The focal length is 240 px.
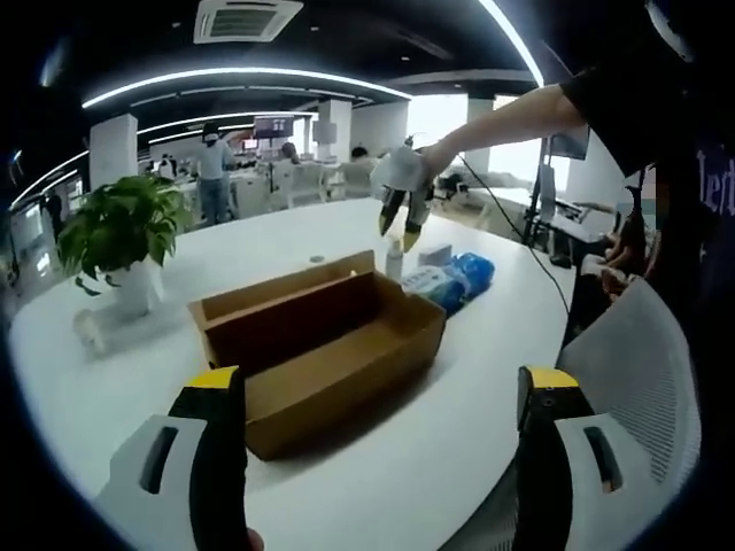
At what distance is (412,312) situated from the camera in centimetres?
36.6

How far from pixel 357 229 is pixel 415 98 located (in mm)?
5900

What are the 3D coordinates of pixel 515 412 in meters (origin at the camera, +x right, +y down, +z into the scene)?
(0.188, 0.202, 0.250)

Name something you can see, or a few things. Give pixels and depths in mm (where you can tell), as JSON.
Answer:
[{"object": "box", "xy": [327, 344], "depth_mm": 363}, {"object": "plant", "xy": [121, 230]}]

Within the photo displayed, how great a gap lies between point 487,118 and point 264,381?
1.686ft

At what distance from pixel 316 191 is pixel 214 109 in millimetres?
4574

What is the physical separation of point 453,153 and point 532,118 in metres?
0.153

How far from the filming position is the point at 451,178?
457.8 centimetres

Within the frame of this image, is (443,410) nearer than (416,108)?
Yes

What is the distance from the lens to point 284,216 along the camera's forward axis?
1015 millimetres

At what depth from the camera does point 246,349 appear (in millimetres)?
285

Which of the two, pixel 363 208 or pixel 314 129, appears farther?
pixel 314 129

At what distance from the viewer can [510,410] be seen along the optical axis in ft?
0.836

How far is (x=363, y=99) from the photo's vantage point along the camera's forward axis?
5638mm

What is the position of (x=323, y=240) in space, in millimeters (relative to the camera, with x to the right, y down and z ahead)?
(-176, -83, 769)

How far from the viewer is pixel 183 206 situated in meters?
0.430

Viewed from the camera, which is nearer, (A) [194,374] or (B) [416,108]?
(A) [194,374]

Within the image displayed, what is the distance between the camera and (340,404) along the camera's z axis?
0.738ft
